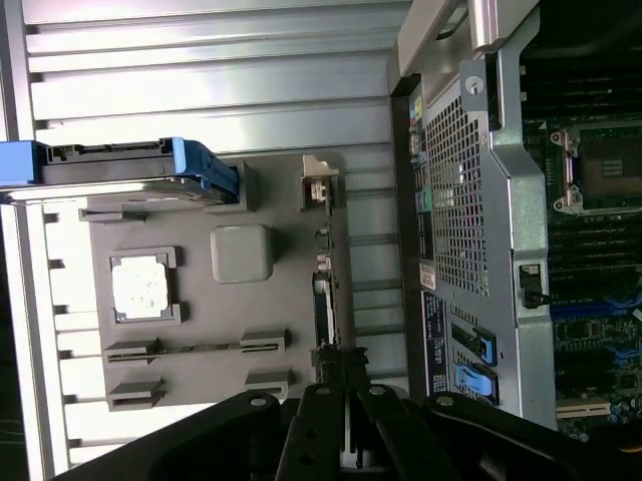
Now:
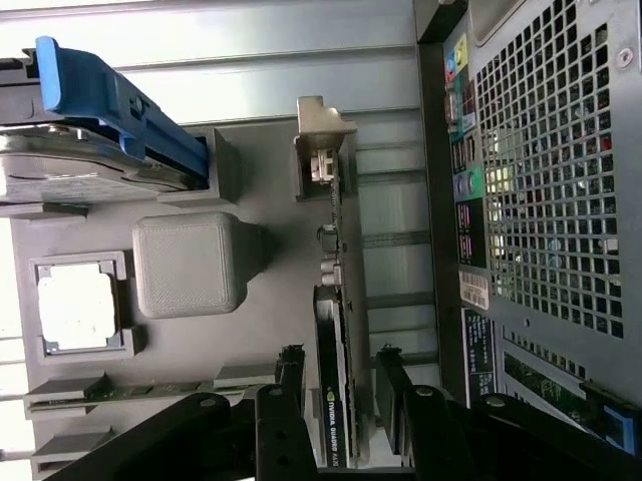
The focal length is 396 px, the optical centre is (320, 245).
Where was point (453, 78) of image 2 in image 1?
[414, 124]
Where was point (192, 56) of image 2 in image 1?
[223, 103]
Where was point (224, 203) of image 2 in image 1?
[247, 213]
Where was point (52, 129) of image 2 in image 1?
[172, 180]
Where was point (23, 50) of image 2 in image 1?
[159, 138]
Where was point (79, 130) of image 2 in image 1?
[183, 179]
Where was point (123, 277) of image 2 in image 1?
[174, 266]
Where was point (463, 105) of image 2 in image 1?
[420, 144]
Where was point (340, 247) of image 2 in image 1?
[330, 244]
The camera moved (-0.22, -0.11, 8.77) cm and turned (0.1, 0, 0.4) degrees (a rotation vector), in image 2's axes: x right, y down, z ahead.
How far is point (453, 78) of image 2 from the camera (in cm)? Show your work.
In image 1: (414, 124)
Lens distortion: small
With the camera's turn undone = (414, 124) rotated by (-0.1, 0, -0.4) degrees = (413, 124)
Shift in y = 124 - 78 = 46 px
Pixels from centre = 124 - 245 = -121 px
Depth = (focal length * move down - pixels from centre * move ahead) / shift = (396 * (-0.11) - (-121) * 8.77) / 46 = (-43.56 - (-1061.17)) / 46 = 1017.61 / 46 = 22.1 cm
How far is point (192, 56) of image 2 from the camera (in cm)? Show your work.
In image 1: (223, 103)
Lens distortion: small
With the camera's turn undone = (223, 103) rotated by (-0.1, 0, -0.4) degrees = (222, 104)
Shift in y = 104 - 56 = 48 px
Pixels from centre = 104 - 245 = -141 px
Depth = (focal length * move down - pixels from centre * move ahead) / shift = (396 * (-0.11) - (-141) * 8.77) / 48 = (-43.56 - (-1236.57)) / 48 = 1193.01 / 48 = 24.9 cm
